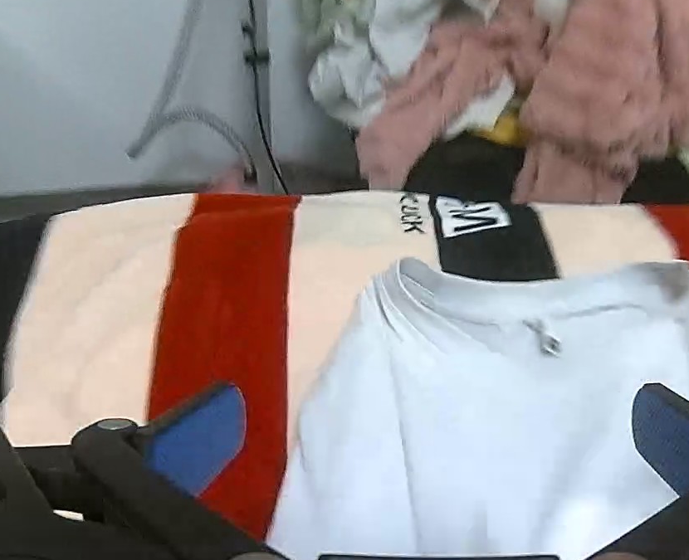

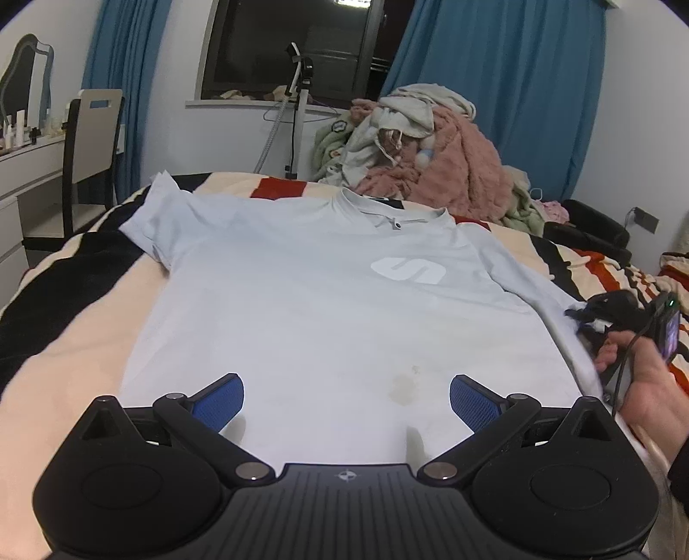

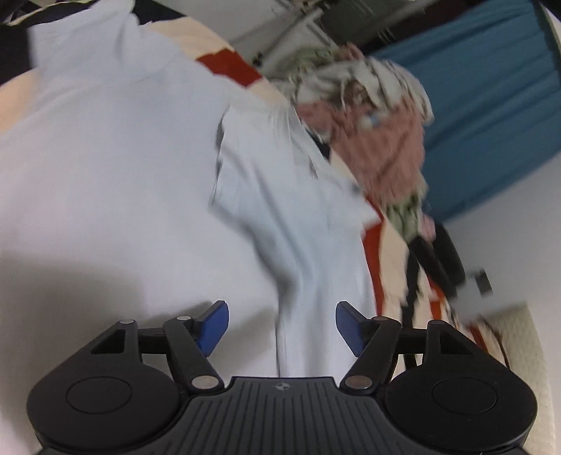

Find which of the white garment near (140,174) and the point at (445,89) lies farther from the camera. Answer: The point at (445,89)
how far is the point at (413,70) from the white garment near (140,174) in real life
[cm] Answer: Approx. 155.2 cm
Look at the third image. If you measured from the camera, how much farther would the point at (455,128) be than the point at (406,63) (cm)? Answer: Approx. 22.7 cm
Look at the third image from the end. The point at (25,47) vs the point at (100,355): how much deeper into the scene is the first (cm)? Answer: Approx. 99.3 cm
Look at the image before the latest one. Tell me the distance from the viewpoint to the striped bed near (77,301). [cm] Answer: Approx. 21.5 cm
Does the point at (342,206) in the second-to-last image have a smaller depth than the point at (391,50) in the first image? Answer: Yes
